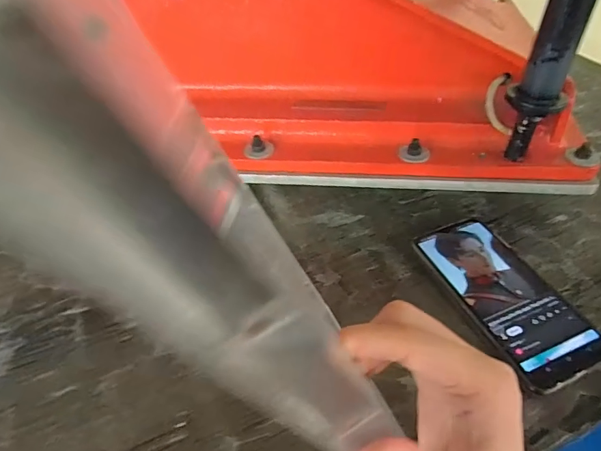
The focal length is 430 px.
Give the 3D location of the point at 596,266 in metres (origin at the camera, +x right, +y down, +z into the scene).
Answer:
(0.263, 0.036, 0.367)

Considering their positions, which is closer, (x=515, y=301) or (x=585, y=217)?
(x=515, y=301)

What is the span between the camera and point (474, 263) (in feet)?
1.20

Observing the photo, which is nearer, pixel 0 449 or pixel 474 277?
pixel 0 449

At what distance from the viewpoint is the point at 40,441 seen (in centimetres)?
29.7

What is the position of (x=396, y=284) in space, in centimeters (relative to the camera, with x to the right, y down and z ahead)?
(8.4, 5.2, 37.0)

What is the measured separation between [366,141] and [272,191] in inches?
4.75

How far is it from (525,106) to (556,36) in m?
0.06

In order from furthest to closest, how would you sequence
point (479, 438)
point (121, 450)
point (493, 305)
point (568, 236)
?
point (568, 236)
point (493, 305)
point (121, 450)
point (479, 438)

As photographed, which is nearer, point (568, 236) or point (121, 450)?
point (121, 450)

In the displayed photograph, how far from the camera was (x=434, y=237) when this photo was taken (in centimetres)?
39.2

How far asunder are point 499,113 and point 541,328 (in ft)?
0.64

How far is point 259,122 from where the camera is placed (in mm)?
437

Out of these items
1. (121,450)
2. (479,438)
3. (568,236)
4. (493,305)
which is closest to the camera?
(479,438)

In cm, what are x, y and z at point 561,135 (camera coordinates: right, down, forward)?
(24.0, -8.3, 38.2)

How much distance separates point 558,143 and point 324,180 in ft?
0.72

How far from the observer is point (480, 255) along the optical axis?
0.37 m

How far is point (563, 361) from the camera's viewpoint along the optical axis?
0.963ft

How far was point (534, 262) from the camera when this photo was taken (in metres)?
0.38

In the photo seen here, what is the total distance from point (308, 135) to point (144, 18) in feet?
0.65

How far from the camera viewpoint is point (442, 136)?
0.40m

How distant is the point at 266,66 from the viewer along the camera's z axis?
453 mm

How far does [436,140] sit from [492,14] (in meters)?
0.19
